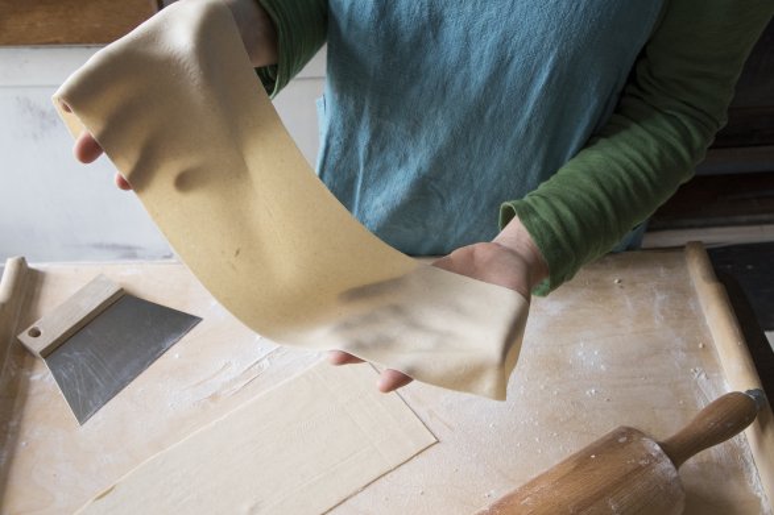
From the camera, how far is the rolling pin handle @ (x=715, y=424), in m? The camera depth at the rolling pin handle @ (x=715, y=424) is 0.816m.
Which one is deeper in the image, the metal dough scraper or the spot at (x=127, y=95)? As for the spot at (x=127, y=95) and the metal dough scraper, the farther away is the metal dough scraper.
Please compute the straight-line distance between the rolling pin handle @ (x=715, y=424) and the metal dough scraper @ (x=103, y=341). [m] Going straight from the rolling pin handle @ (x=715, y=424) to the metal dough scraper @ (x=103, y=341) covers 0.524m.
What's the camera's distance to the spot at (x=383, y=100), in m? The distance between the lens and the spot at (x=383, y=100) is 0.869m.
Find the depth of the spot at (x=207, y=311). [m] The estimated depth of the spot at (x=207, y=311) from the camera is 0.943m.
